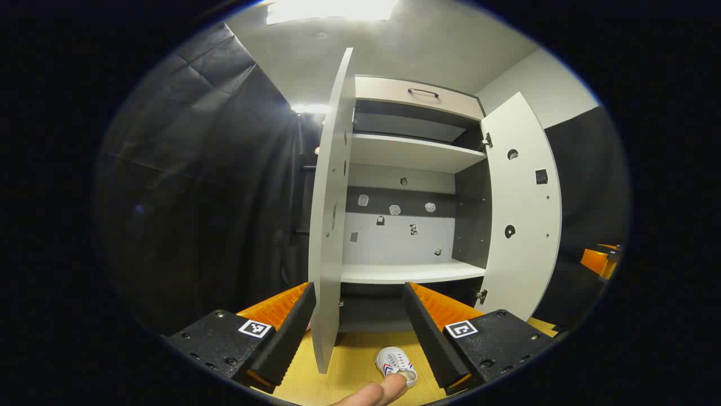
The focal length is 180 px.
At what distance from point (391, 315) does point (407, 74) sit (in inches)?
40.16

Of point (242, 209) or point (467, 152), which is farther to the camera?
point (242, 209)

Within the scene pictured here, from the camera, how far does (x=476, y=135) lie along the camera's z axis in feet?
1.805

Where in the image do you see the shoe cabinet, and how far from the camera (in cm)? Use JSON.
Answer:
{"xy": [405, 152], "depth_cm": 55.1}

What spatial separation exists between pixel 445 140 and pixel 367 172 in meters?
0.445

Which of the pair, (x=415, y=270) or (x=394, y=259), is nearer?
(x=415, y=270)

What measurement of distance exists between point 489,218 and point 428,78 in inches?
26.54

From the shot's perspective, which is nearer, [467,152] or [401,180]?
[467,152]

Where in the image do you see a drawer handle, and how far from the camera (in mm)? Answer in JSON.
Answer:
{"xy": [422, 92], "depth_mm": 515}

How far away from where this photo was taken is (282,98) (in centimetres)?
88.8

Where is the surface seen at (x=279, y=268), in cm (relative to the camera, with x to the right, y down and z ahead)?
(-44.8, 39.9, 85.9)

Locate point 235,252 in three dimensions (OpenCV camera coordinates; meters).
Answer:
(-0.579, 0.257, 0.658)

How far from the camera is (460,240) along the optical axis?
0.641 m

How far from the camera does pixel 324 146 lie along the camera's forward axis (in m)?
0.207

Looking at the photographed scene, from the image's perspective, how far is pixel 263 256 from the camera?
2.637 feet

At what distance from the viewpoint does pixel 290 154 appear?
1.027 meters

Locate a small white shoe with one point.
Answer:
[397, 363]

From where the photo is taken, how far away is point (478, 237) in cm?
52.8

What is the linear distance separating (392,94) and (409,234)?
0.604 m

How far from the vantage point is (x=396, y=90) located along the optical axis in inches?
20.35
